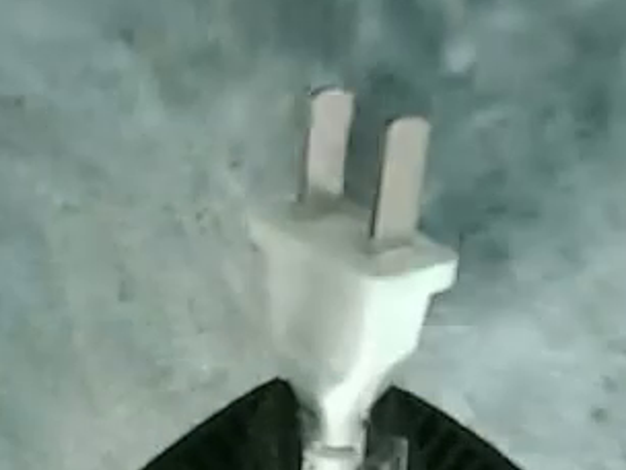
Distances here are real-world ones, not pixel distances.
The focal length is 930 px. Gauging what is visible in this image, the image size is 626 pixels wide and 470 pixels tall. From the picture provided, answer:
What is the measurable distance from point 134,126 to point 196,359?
4.1 cm

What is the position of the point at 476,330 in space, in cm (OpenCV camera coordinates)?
(2.3, 1.4, 13.1)

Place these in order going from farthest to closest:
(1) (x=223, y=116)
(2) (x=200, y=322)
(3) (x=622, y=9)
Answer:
(2) (x=200, y=322) → (1) (x=223, y=116) → (3) (x=622, y=9)

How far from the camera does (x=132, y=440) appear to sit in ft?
0.535

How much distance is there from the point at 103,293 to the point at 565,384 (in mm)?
71

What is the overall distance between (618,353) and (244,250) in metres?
0.055

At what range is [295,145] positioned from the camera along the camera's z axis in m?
0.122

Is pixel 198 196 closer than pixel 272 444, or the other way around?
pixel 272 444

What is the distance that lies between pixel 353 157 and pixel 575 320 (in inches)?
1.51

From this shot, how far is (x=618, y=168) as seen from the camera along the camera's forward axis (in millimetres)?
112

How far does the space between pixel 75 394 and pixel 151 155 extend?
0.052 m

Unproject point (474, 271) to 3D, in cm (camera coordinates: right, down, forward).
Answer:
(2.2, 0.5, 12.6)

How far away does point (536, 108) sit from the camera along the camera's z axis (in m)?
0.111

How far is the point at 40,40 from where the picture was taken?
0.124 metres

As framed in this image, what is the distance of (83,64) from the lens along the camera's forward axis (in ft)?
0.407

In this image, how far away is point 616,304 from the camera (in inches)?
4.84

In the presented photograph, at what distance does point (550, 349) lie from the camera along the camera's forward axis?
5.10 inches

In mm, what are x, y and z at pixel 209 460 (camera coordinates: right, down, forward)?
(-12, 25, 106)

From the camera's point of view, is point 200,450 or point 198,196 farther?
point 198,196

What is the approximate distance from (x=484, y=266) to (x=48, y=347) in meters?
0.074

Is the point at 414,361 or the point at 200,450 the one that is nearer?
the point at 200,450

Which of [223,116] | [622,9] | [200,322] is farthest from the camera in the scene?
[200,322]

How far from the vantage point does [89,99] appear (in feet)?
0.416
